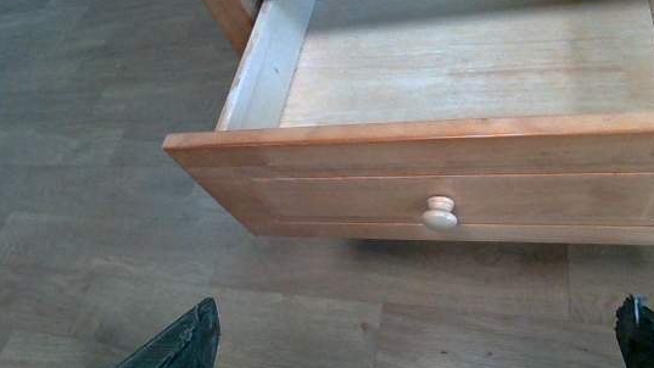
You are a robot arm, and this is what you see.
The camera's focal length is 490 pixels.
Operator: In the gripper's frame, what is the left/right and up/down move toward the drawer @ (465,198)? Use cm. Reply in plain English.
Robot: The sideways and vertical offset from the gripper's axis to the drawer @ (465,198) is 5.8 centimeters to the right and 9.5 centimeters down.
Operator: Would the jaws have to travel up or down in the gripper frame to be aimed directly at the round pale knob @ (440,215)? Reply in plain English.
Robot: For pointing at the round pale knob @ (440,215), the required vertical shift in the tool frame is down.
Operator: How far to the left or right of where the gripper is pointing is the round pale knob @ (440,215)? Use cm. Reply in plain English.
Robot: For the fingers to line up with the round pale knob @ (440,215), the hand should shift 3.9 centimeters to the right.
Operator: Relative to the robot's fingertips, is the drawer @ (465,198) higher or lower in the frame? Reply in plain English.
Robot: In the frame, the drawer @ (465,198) appears higher than the robot's fingertips.
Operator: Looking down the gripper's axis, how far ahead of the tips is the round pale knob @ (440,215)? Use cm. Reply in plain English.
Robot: The forward distance from the fingertips along the gripper's pointing direction to the round pale knob @ (440,215) is 20.2 centimeters.
